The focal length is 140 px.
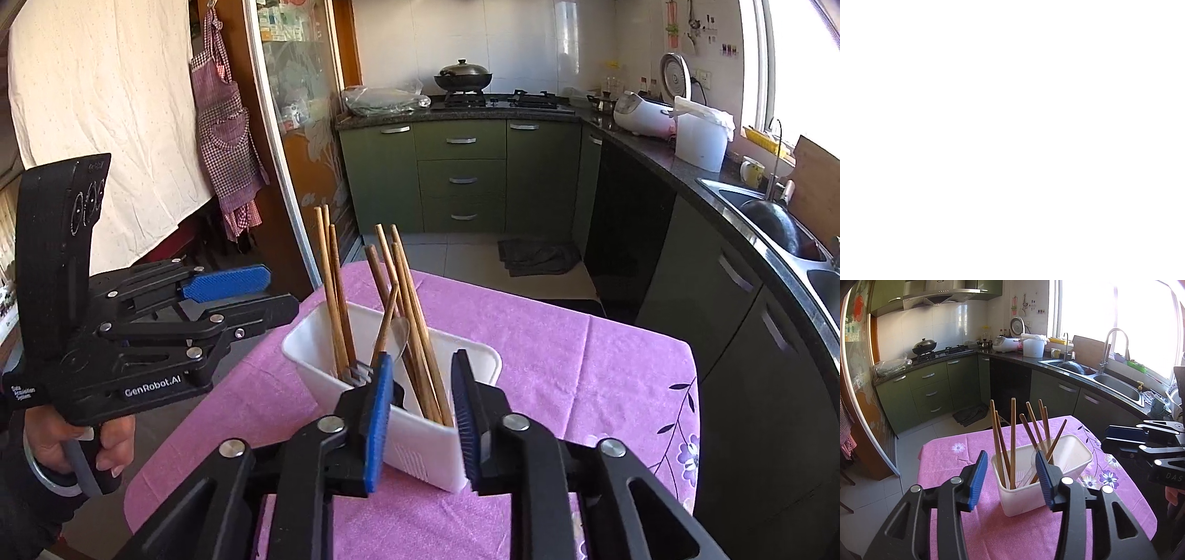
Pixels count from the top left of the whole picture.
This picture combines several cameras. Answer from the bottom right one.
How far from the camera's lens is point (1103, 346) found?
908mm

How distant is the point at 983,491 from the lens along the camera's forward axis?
287 mm

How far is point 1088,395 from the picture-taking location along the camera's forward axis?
2.309ft

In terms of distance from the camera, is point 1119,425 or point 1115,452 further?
point 1119,425

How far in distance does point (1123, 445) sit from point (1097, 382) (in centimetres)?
75.1

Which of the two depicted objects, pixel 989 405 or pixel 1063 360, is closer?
pixel 1063 360

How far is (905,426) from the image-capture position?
1.34 m

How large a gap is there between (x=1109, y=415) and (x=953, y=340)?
6.865ft

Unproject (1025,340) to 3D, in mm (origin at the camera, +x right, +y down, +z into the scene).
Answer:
(118, -710, 1089)

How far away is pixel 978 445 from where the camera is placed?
41.0cm

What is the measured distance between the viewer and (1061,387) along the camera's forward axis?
0.82m

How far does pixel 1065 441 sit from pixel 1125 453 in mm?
120

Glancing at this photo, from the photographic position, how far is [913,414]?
4.404ft

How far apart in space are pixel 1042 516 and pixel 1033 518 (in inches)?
0.72

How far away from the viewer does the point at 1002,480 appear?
0.16 metres

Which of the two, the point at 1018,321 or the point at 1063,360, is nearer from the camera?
the point at 1063,360

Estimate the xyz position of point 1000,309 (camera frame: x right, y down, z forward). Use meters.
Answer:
(-0.175, -1.599, 1.542)

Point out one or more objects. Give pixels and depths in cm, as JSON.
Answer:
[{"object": "white plastic holder", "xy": [1023, 496], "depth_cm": 16.2}, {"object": "purple flowered tablecloth", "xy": [1012, 539], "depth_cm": 19.9}]
